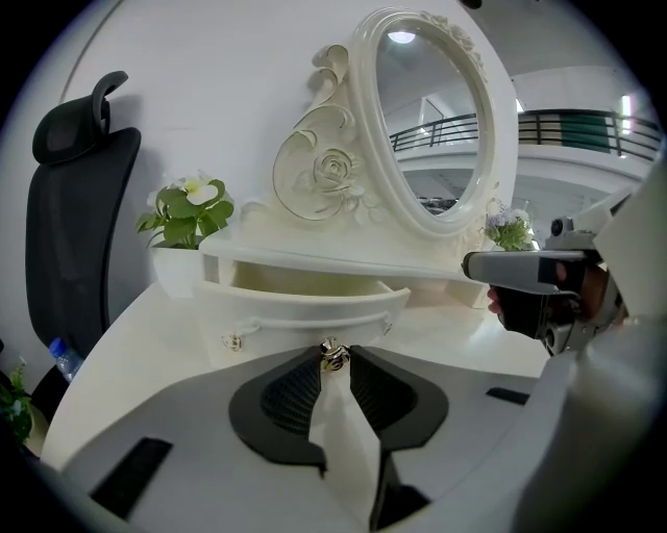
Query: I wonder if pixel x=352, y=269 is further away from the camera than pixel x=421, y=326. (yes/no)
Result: no
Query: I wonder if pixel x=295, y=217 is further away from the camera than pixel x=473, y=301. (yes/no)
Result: no
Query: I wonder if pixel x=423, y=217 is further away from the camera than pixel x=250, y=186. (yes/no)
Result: yes
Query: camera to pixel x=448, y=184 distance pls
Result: around 3310 mm
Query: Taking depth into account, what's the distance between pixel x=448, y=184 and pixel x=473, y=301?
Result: around 4575 mm
